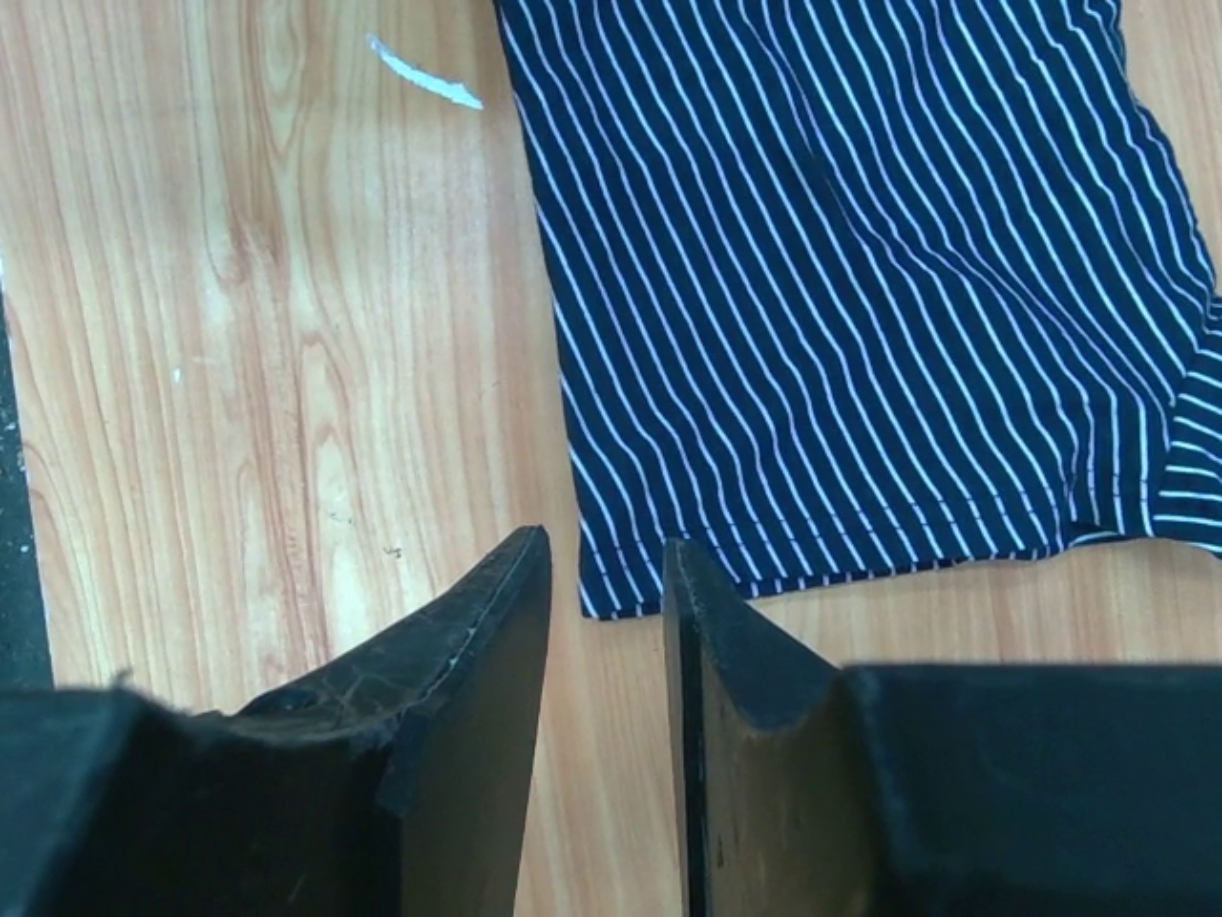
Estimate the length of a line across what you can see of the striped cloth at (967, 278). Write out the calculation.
Real span ≈ 18.6 cm
Opposite edges: (555, 309), (1209, 261)
Apparent span = sqrt((1209 - 555)^2 + (309 - 261)^2) = 656 px
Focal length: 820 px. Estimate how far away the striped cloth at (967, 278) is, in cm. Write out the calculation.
Distance from the camera = focal length * real span / apparent span = 820 * 18.6 / 656 = 23.3 cm
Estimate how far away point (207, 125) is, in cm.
20.9
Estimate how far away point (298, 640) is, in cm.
21.2
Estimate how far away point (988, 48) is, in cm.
22.7
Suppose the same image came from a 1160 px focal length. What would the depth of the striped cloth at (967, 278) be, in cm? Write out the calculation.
Distance from the camera = focal length * real span / apparent span = 1160 * 18.6 / 656 = 32.9 cm
